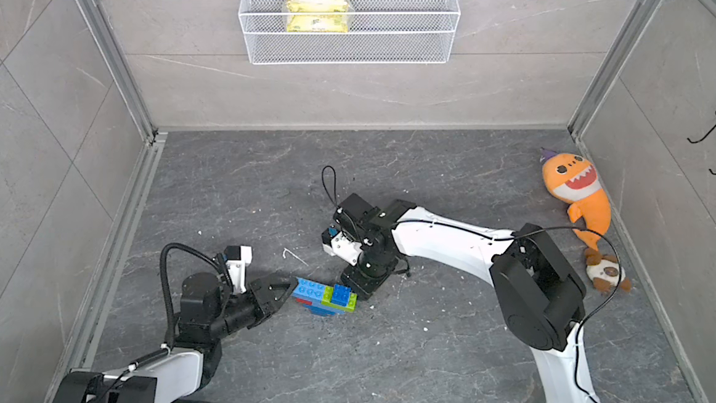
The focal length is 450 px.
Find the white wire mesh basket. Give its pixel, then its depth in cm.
(280, 23), 90.7 cm
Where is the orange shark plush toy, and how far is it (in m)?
(573, 180), 1.019 m
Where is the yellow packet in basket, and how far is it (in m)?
(299, 0), 0.880 m
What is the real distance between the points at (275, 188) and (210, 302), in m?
0.44
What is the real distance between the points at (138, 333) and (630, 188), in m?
1.15
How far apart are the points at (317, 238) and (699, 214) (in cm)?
76.6
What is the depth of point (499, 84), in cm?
114.6
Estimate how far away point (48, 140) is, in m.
0.87
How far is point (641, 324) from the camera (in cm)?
89.6
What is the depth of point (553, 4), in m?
0.99
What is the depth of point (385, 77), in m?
1.14
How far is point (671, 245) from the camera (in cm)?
94.9
